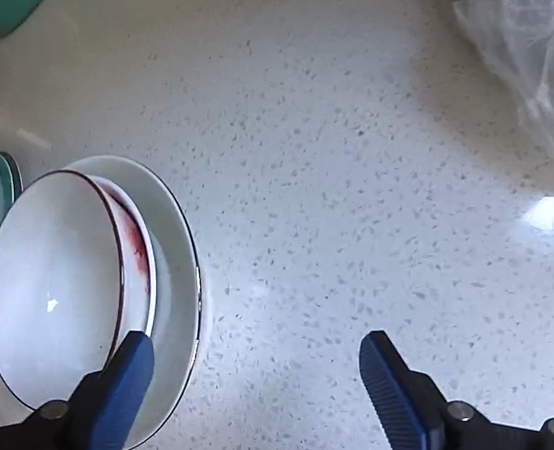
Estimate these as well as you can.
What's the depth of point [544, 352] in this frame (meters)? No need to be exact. Looks like 0.15 m.
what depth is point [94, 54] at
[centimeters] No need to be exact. I'd say 30 cm.
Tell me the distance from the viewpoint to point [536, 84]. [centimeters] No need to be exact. About 13 cm from the camera.
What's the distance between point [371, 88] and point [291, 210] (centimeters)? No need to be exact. Around 9 cm, point to point.
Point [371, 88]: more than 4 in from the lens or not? yes
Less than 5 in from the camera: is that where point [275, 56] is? no
